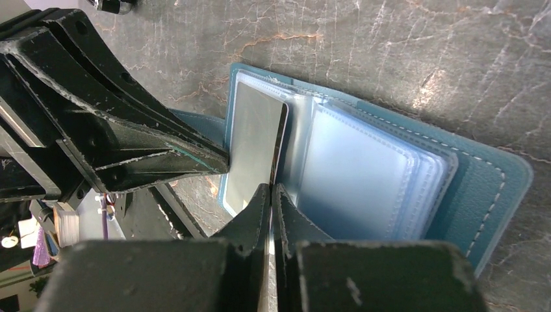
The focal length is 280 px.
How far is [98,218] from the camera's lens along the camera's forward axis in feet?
1.69

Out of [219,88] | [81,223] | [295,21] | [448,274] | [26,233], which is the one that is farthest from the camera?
[26,233]

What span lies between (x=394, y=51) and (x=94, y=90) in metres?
0.15

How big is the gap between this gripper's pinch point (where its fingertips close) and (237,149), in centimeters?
4.3

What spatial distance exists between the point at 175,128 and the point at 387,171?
125mm

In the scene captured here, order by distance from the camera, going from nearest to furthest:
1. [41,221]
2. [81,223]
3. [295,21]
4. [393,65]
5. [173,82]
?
[393,65], [295,21], [173,82], [81,223], [41,221]

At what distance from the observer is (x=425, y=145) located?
0.330 ft

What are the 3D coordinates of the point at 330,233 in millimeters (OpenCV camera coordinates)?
(25, 34, 126)

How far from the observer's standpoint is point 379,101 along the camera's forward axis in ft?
0.39

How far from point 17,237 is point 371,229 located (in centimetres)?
141.9

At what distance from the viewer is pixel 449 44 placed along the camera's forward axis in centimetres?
9.9

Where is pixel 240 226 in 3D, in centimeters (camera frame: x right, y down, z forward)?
(-1.1, 2.2, 8.8)

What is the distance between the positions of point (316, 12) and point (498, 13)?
75 millimetres

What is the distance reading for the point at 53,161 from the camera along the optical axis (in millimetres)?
160

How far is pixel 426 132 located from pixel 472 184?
0.02m

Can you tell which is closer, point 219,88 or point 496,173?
point 496,173

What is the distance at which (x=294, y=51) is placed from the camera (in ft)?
0.49

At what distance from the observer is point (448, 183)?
0.317 feet

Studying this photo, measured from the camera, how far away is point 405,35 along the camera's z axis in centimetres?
10.9

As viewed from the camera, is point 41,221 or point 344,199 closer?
point 344,199

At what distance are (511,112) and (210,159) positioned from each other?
5.91 inches

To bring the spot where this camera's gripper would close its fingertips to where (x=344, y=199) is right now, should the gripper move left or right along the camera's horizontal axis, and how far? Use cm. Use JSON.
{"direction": "right", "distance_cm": 3.0}

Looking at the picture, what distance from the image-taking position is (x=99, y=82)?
0.16 m

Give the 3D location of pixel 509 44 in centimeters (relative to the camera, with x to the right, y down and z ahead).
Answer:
(7.4, -3.6, 8.8)

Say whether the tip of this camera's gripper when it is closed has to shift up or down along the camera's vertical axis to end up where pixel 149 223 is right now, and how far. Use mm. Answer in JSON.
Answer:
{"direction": "down", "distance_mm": 59}

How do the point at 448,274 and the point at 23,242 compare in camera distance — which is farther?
the point at 23,242

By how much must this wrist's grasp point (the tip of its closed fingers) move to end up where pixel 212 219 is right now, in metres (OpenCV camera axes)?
(-0.048, 0.033, 0.077)
